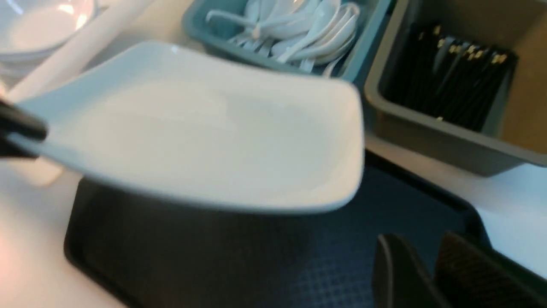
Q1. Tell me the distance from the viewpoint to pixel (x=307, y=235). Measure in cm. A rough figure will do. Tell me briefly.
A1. Measured from the camera, pixel (x=307, y=235) is 44 cm away.

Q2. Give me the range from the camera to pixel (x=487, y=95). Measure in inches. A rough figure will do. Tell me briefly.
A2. The depth of pixel (x=487, y=95) is 22 in.

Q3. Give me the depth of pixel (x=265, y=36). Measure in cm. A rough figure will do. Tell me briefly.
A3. Pixel (x=265, y=36) is at a depth of 53 cm.

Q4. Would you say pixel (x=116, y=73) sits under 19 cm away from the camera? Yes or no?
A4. No

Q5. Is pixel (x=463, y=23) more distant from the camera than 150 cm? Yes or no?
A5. No

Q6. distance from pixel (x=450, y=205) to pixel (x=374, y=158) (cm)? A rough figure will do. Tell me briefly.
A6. As the crow flies, pixel (x=450, y=205) to pixel (x=374, y=158) is 11 cm.

